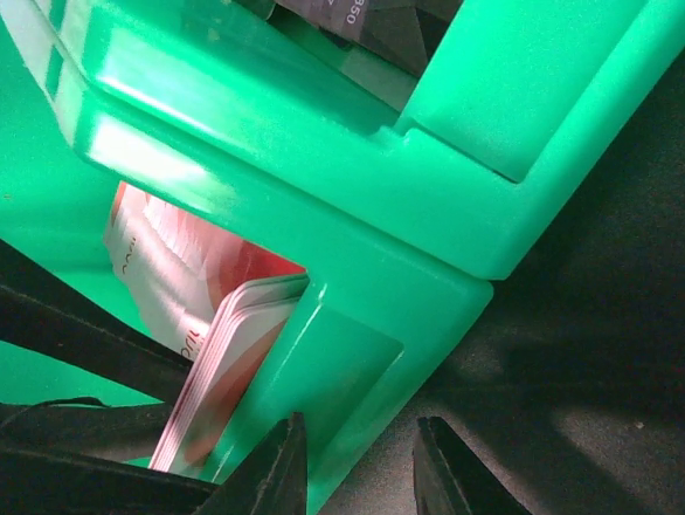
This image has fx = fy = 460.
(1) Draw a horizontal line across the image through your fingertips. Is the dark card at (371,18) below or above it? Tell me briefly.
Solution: The dark card at (371,18) appears above the fingertips in the image.
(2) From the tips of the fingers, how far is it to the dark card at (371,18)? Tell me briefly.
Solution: The distance separating the dark card at (371,18) from the fingertips is 10.1 centimeters.
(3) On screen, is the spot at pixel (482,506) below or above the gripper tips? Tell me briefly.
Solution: In the shot, the spot at pixel (482,506) is below the gripper tips.
